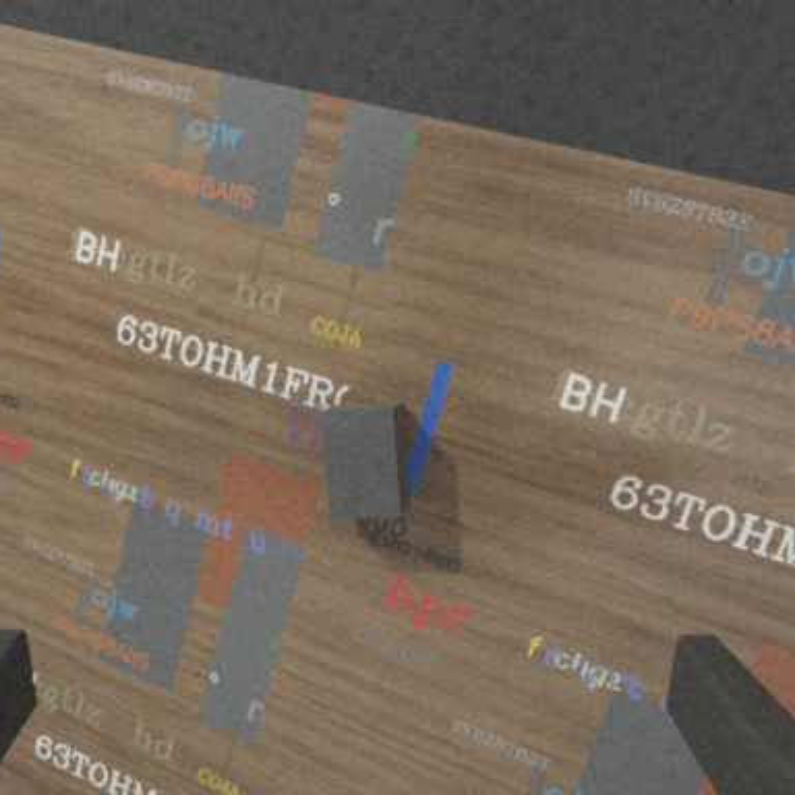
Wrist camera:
1. gripper axis vs the spot at pixel (253, 63): inside 5 cm? Yes or no?
no
2. gripper axis vs the spot at pixel (566, 396): inside 2.7 cm? Yes or no?
no
3. gripper axis vs the spot at pixel (129, 419): inside 4 cm? Yes or no?
no
4. How far do the fingertips need to slide left or right to match up with the block? Use a full sentence.
The lateral move that lines the hand up with the block is 0.3 cm to the right.
5. In this picture, how far from the camera is the block? Use a full sentence.
Relative to the camera, the block sits at a depth of 21.2 cm.
6. What's the distance from my viewpoint to the spot at pixel (253, 63)? Use a full sentence.
From where the picture was taken, the spot at pixel (253, 63) is about 22.3 cm away.
